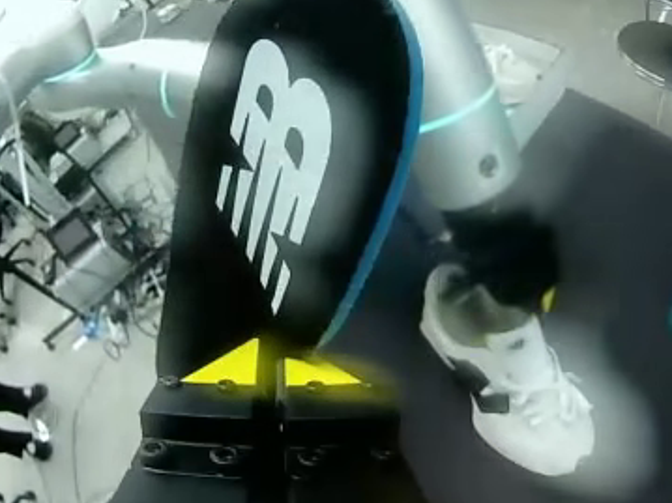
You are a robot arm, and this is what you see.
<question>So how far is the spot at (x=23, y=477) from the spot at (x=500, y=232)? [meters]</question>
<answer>2.49 m</answer>
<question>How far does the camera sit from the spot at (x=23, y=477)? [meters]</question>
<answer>1.41 m</answer>
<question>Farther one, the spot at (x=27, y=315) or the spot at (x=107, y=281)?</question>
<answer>the spot at (x=27, y=315)</answer>
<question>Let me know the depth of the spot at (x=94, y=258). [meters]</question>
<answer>1.70 m</answer>
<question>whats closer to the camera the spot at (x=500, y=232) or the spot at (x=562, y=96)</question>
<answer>the spot at (x=500, y=232)</answer>
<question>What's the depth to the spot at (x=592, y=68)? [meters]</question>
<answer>1.59 m</answer>
